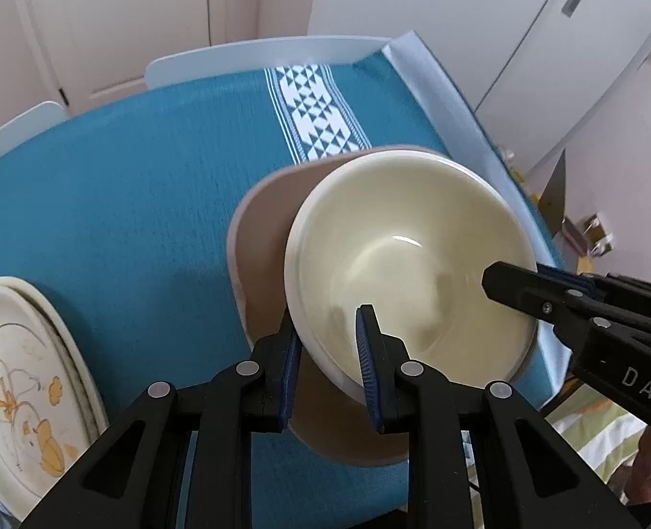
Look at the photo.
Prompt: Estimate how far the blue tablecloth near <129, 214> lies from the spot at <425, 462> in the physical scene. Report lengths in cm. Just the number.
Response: 20.8

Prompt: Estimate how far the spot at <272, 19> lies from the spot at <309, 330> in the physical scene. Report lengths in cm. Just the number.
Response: 76.6

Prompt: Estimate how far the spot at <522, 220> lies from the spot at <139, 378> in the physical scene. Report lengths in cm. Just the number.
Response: 28.1

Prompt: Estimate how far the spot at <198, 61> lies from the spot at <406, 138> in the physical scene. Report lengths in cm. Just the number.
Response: 20.1

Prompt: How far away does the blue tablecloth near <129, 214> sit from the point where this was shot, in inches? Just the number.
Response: 6.6

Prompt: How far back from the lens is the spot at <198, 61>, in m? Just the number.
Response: 0.198

